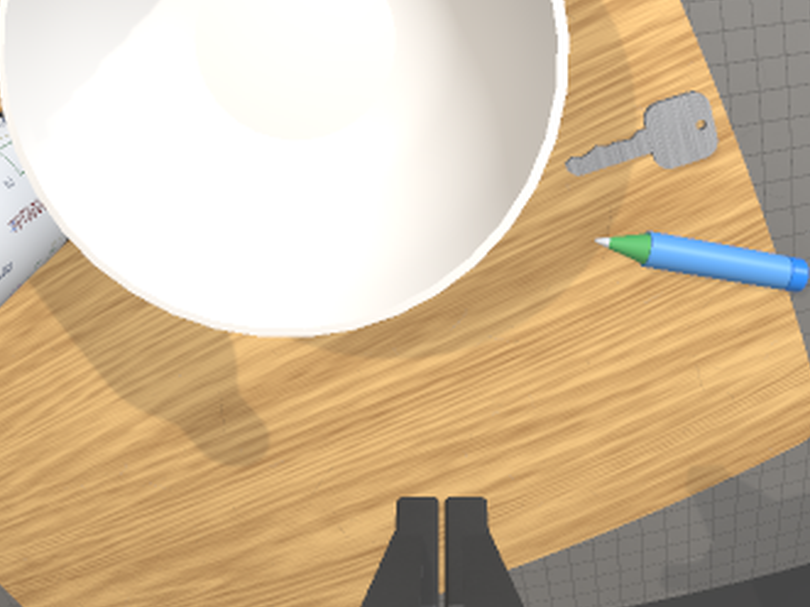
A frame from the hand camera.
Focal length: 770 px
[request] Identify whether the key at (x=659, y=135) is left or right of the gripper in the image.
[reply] right
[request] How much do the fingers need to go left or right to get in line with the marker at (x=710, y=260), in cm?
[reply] 9.8 right
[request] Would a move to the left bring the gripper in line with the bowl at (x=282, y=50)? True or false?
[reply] True.
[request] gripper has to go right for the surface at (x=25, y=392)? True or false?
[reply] False.
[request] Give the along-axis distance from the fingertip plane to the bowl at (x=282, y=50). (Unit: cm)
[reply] 16.4
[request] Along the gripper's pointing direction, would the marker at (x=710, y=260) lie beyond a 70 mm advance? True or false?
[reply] True.
